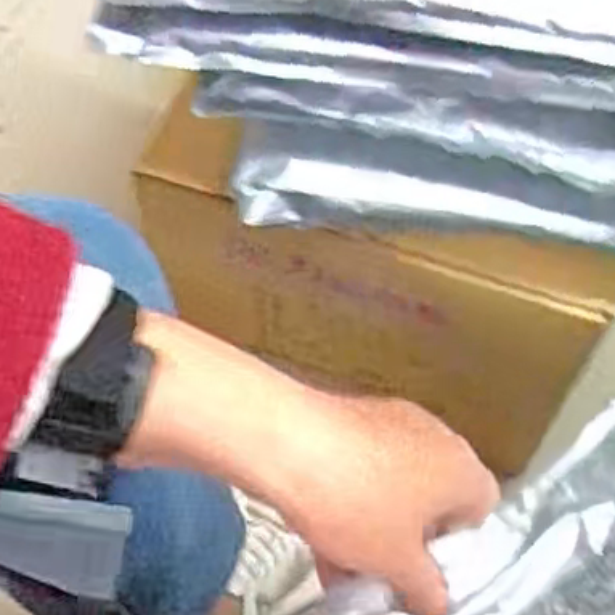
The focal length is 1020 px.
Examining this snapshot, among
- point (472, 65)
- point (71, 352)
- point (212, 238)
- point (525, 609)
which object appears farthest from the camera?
point (212, 238)

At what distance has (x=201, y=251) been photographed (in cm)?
69.1

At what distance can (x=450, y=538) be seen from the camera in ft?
1.42

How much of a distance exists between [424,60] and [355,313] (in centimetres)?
20.3

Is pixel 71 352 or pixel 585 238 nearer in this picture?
pixel 71 352

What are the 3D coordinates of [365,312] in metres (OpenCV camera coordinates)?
(0.039, 0.003, 0.691)

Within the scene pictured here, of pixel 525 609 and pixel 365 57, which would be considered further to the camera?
pixel 365 57

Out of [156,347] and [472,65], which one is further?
[472,65]

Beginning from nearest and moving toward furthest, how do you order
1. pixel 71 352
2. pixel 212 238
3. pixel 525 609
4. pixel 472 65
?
pixel 71 352, pixel 525 609, pixel 472 65, pixel 212 238

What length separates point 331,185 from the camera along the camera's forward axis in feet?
1.95

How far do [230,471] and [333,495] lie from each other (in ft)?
0.12

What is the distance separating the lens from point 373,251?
0.64 meters

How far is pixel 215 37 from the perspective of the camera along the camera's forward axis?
0.56 meters

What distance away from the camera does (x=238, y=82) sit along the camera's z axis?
0.58m

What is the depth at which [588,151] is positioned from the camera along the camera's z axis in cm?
57.8

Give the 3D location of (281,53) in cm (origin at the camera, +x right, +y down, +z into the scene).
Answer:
(-1.4, -14.2, 56.6)

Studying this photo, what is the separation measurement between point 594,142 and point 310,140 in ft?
0.54

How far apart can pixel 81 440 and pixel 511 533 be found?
0.20 meters

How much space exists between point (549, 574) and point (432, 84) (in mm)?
276

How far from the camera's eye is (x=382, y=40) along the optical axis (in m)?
0.55

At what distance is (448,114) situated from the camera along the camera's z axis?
0.58 metres

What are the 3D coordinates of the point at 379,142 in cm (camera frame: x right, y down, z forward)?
(4.2, -9.7, 59.1)

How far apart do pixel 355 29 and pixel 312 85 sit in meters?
0.04
